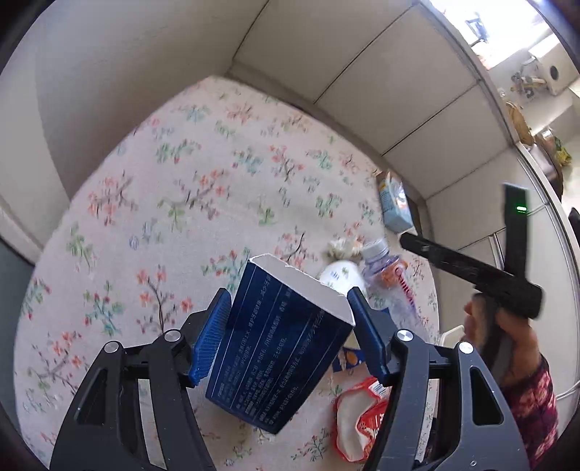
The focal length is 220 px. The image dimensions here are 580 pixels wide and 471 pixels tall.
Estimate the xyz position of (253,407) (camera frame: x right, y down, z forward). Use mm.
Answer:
(-20, 93, 95)

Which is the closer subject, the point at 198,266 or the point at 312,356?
the point at 312,356

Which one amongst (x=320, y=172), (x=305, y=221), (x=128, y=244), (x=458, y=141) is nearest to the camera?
(x=128, y=244)

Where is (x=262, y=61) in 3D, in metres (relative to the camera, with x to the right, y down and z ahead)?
(-0.108, -0.695, 0.679)

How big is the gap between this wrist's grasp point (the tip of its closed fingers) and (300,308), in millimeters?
44

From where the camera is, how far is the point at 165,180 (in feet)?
0.633

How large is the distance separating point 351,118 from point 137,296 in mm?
962

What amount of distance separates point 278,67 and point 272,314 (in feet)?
3.036

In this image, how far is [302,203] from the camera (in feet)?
0.891

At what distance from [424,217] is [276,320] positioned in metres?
1.244

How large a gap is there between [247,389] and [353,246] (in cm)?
20.0

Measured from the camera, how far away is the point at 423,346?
6.0cm

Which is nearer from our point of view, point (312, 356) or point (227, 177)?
point (312, 356)

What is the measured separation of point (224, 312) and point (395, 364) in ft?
0.241

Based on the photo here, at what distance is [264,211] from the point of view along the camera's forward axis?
0.241 metres

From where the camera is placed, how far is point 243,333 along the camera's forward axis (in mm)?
95

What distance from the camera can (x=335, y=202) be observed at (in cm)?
30.4

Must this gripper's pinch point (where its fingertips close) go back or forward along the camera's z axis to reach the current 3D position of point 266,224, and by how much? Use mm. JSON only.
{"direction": "forward", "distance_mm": 107}

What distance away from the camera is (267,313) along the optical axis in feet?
0.299

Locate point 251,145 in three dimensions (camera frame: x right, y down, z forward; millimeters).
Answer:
(-50, -117, 264)

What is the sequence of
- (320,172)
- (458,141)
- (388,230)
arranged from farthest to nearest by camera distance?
(458,141), (388,230), (320,172)

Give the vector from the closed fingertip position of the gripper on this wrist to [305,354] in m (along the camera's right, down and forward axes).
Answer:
(0.007, 0.015, -0.044)

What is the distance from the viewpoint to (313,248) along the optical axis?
26.3cm

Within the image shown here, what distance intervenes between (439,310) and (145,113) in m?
1.208

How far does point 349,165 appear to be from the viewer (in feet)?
1.203

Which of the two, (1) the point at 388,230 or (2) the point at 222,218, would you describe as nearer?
(2) the point at 222,218

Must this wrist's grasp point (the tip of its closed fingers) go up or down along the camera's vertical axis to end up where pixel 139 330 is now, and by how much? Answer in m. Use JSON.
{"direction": "down", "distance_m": 0.039}
